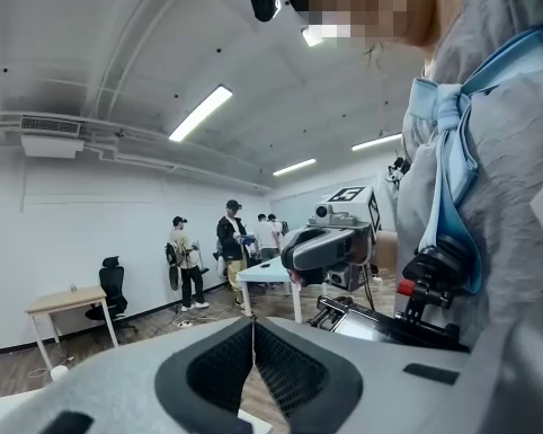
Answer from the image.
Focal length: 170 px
Find the distance between point (207, 250) and the camera. Measure in centimeters.
roughly 382 cm
What's the camera depth reading for point (133, 250) (centimeters)?
roughly 243 cm
I'd like the distance from the camera to point (163, 238). Measure in centimeters.
roughly 299 cm
Which is closest to the camera between point (133, 246) and point (368, 143)?
point (133, 246)
Is it more than 140 cm from the camera to point (157, 191)? Yes or no?
yes
